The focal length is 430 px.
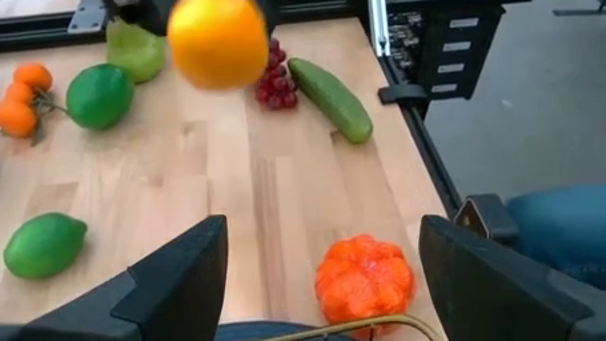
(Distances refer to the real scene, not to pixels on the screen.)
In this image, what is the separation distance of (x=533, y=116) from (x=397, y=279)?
168.5 cm

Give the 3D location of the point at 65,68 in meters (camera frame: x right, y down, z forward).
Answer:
(-0.338, -0.145, 0.593)

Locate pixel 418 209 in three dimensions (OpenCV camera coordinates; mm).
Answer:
(112, 38, 426)

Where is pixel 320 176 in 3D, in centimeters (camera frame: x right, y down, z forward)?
(1.7, 0.6, 45.6)

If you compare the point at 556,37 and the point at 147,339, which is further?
the point at 556,37

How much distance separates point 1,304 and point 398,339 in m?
0.338

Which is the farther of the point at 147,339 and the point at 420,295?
the point at 420,295

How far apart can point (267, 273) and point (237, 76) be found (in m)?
0.194

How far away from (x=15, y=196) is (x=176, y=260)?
46.2cm

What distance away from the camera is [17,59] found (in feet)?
2.005

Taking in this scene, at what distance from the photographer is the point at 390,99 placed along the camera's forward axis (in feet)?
1.731

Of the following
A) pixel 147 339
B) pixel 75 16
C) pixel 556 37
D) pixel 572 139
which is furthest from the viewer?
pixel 556 37

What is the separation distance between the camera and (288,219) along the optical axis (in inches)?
16.52

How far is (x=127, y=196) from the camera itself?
1.446ft

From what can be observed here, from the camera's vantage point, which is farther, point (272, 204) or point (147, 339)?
point (272, 204)

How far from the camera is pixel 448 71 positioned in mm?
755

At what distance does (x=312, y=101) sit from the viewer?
1.759 ft

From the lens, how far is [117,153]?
18.93 inches

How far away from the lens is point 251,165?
46.7cm

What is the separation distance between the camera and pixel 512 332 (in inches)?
2.83

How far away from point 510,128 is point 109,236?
164.2cm

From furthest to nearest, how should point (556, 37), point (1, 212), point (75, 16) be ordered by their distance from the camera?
1. point (556, 37)
2. point (75, 16)
3. point (1, 212)

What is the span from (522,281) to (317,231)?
34.2 cm
